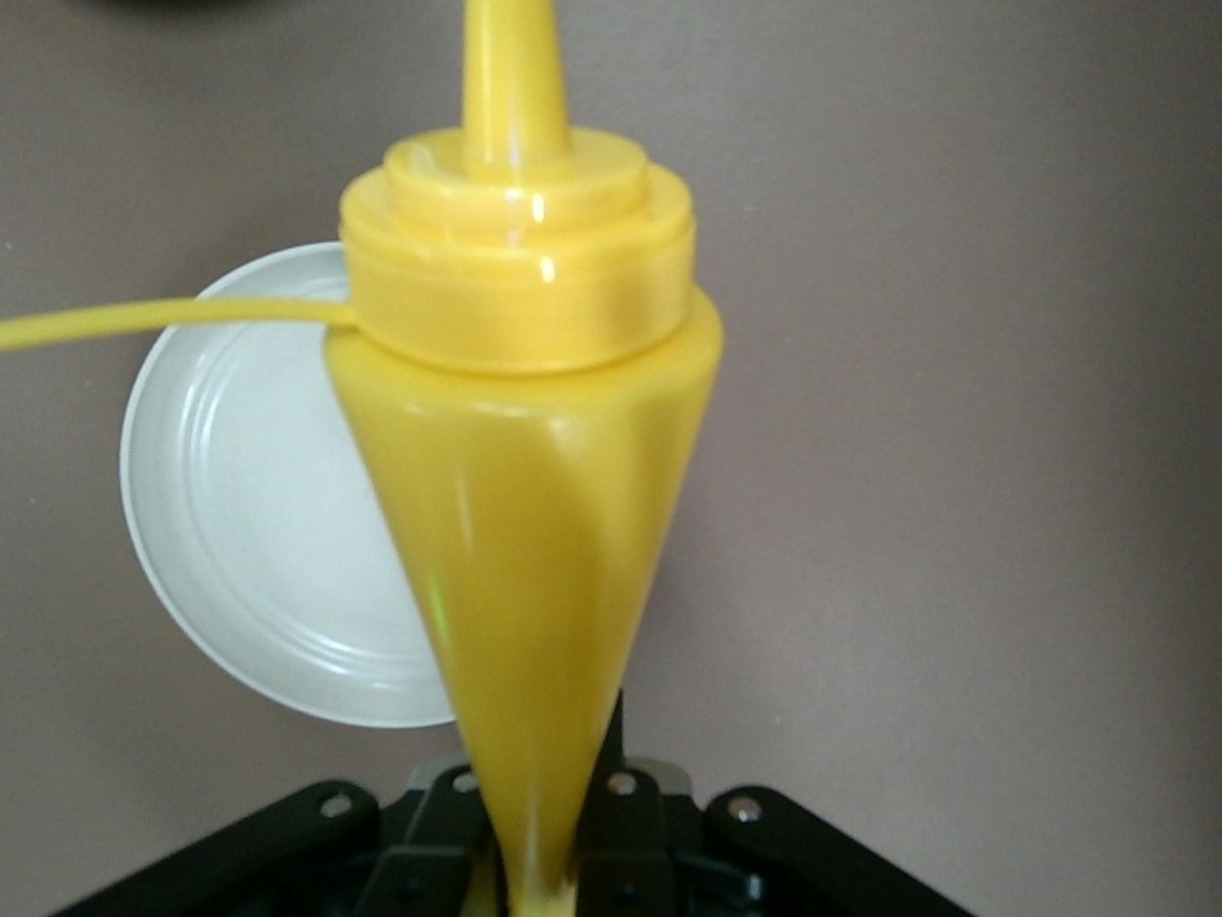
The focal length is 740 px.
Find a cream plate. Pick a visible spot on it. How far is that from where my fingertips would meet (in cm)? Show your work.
Where the fingertips would meet: at (567, 731), depth ≈ 16.4 cm
Cream plate: at (230, 535), depth ≈ 31.4 cm
Forward = object depth − fingertip depth = 31.4 − 16.4 = 15.0 cm
Right of the fingertips ≈ -15.4 cm
Down from the fingertips ≈ -2.8 cm
Straight-line distance = √(forward² + right² + down²) = √(15.0² + (-15.4)² + (-2.8)²) = 21.7 cm
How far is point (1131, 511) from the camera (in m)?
0.317
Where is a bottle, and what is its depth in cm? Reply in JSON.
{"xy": [520, 459], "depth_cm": 7.2}
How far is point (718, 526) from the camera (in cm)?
32.1
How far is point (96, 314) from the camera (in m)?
0.301
